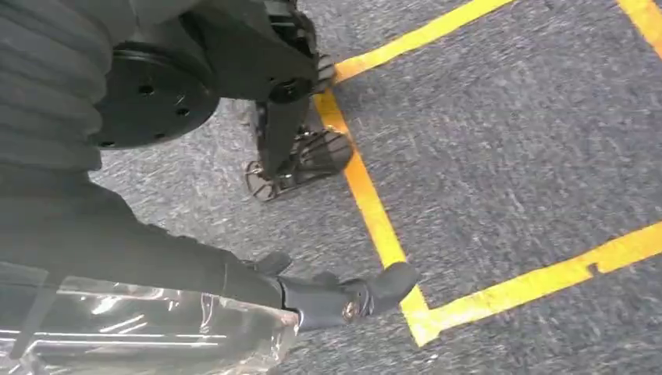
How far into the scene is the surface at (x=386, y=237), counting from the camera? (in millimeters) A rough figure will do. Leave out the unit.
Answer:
596
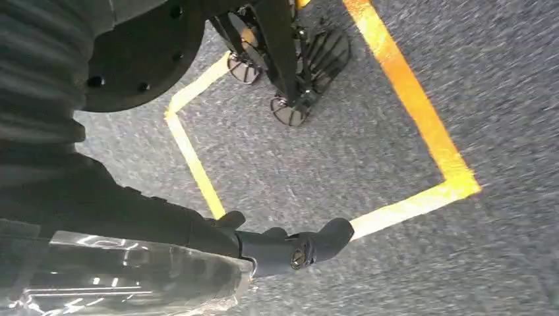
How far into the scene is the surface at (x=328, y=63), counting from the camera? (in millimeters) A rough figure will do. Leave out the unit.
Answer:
542
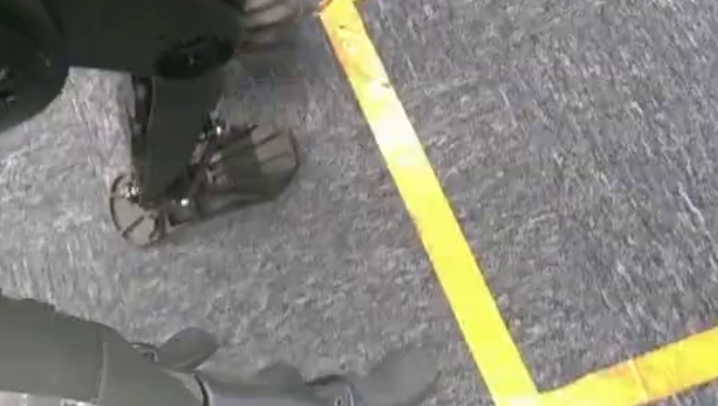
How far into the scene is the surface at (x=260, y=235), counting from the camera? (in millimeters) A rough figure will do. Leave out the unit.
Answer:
663
